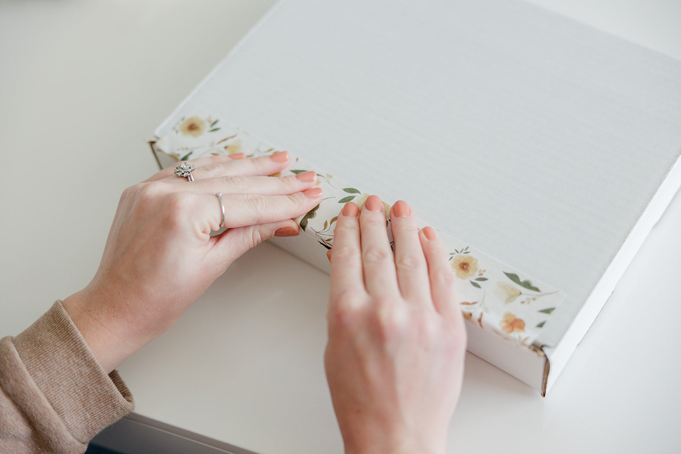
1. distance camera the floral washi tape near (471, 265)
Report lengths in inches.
approx. 16.3 inches
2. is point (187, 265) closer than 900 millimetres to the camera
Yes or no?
yes
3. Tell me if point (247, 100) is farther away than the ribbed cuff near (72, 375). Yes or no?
yes
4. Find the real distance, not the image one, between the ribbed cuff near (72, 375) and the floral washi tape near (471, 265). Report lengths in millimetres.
approx. 258 millimetres
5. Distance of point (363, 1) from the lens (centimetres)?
approx. 54.7 centimetres
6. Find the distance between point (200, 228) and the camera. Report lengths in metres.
approx. 0.410 metres
